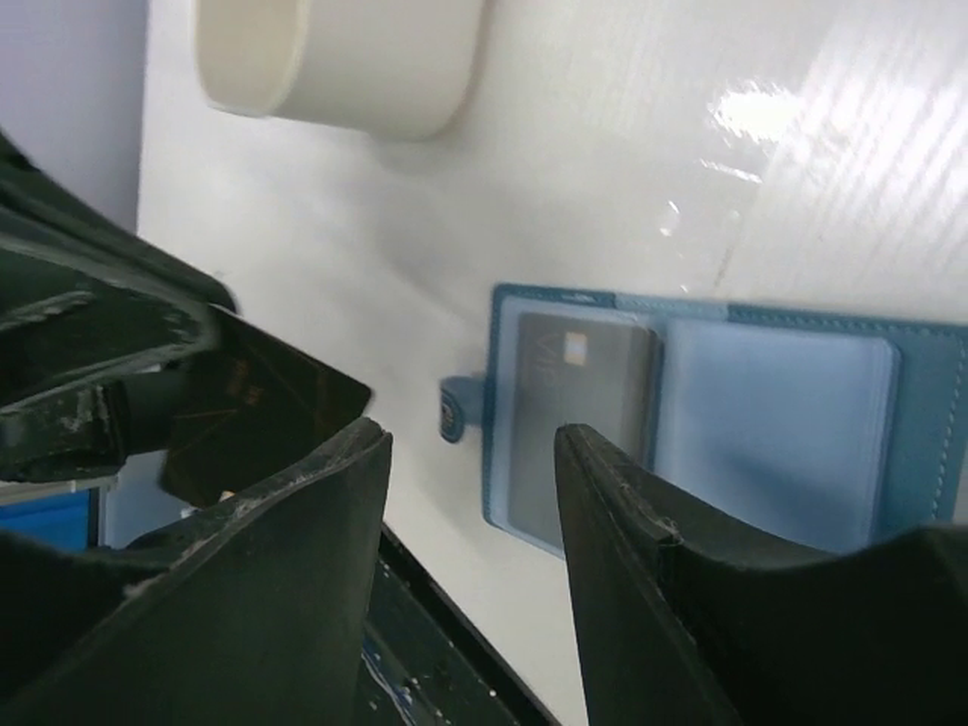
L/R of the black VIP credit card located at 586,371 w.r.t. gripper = right
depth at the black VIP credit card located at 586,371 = 0.21 meters
